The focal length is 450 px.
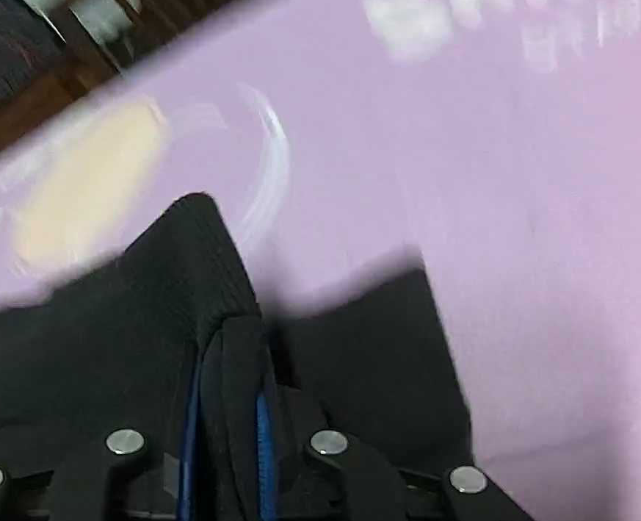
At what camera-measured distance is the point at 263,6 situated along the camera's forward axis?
1.058 feet

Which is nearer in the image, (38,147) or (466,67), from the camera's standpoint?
(466,67)

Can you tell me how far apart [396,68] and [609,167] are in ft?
0.410

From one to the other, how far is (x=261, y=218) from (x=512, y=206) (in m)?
0.112

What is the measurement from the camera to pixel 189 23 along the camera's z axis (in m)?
0.641

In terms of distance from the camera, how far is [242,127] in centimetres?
25.3

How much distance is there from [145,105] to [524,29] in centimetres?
27.7

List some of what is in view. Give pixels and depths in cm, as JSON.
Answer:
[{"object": "purple cloth", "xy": [598, 240], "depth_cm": 13.9}]

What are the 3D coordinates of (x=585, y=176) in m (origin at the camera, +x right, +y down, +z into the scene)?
(0.106, -0.030, 0.153)

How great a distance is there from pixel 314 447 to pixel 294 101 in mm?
208

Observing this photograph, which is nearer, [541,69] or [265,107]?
[541,69]

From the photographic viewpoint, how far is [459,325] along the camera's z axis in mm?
146

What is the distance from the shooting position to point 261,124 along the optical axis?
24.7 cm

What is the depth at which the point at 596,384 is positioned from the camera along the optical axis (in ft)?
0.382

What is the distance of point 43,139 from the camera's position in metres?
0.389

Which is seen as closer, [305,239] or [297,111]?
[305,239]

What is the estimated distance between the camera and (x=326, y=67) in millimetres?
249

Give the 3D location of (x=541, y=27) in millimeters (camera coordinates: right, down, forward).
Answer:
(127, -121, 200)
